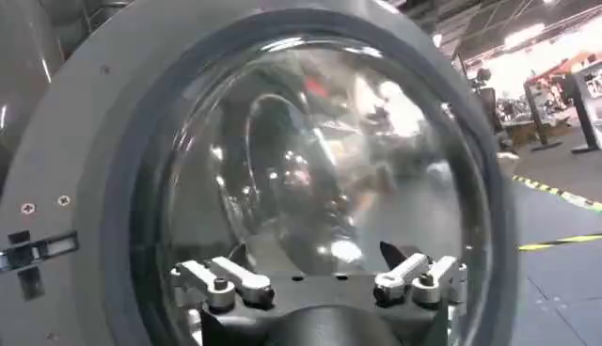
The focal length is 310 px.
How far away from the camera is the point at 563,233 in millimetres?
1482

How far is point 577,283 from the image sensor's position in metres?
1.06

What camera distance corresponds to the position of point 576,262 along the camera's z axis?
1192 millimetres

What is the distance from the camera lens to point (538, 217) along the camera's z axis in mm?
1820

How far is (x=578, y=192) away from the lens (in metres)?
2.03

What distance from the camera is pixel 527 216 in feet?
6.18

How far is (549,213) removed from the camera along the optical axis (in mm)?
1805
